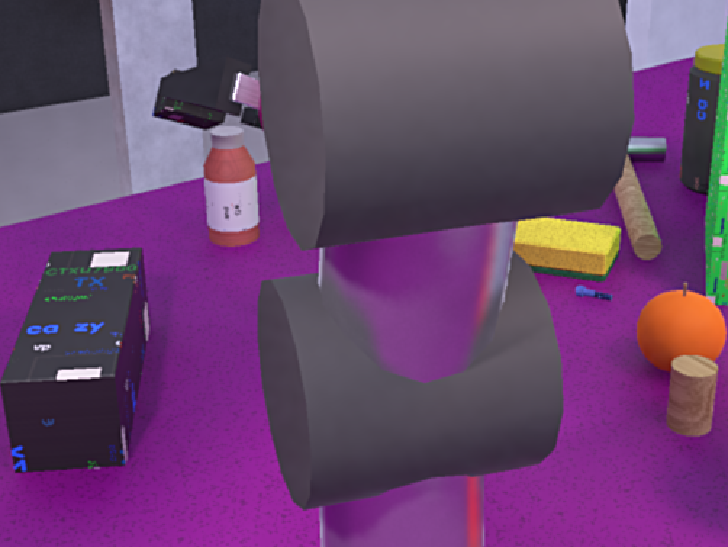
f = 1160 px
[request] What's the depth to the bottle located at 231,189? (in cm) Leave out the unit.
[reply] 106.8
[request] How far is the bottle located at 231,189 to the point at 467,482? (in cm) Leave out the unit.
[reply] 63.0
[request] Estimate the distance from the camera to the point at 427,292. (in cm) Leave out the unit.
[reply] 41.4
